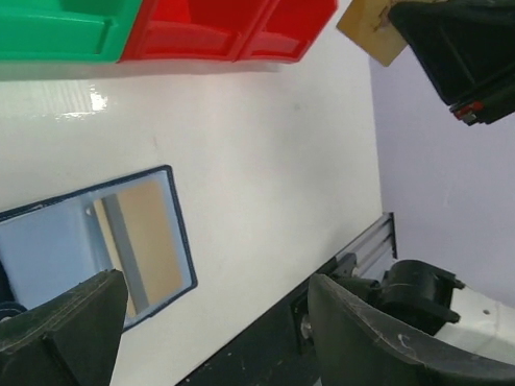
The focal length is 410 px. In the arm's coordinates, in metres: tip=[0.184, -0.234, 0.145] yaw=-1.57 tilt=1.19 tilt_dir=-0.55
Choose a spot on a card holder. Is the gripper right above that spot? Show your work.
Card holder: pixel (30, 252)
Where the gripper would land: (39, 263)
Error right in the image ≈ -0.006 m
Error up in the image ≈ 0.006 m
Image right, in the arm's axes = (cos(yaw), sin(yaw)) = (cos(-1.57), sin(-1.57)) = (0.001, -1.000)
Image up, in the arm's axes = (-sin(yaw), cos(yaw)) = (1.000, 0.001)
Move = error right × image right + error up × image up = -0.006 × (0.001, -1.000) + 0.006 × (1.000, 0.001) = (0.006, 0.006) m
New position = tip + move = (0.184, -0.234) + (0.006, 0.006) = (0.190, -0.228) m
Distance to move = √(0.006² + 0.006²) = 0.008 m
Lined up (within 0.02 m)? 0.008 < 0.02, so yes
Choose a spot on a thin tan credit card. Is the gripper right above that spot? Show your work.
Thin tan credit card: pixel (364, 23)
Where the gripper would land: (39, 263)
Error right in the image ≈ 0.185 m
Error up in the image ≈ 0.179 m
Image right, in the arm's axes = (cos(yaw), sin(yaw)) = (cos(-1.57), sin(-1.57)) = (0.001, -1.000)
Image up, in the arm's axes = (-sin(yaw), cos(yaw)) = (1.000, 0.001)
Move = error right × image right + error up × image up = 0.185 × (0.001, -1.000) + 0.179 × (1.000, 0.001) = (0.179, -0.185) m
New position = tip + move = (0.184, -0.234) + (0.179, -0.185) = (0.363, -0.419) m
Distance to move = √(0.179² + (-0.185)²) = 0.257 m
Lined up (within 0.02 m)? 0.257 ≥ 0.02, so no
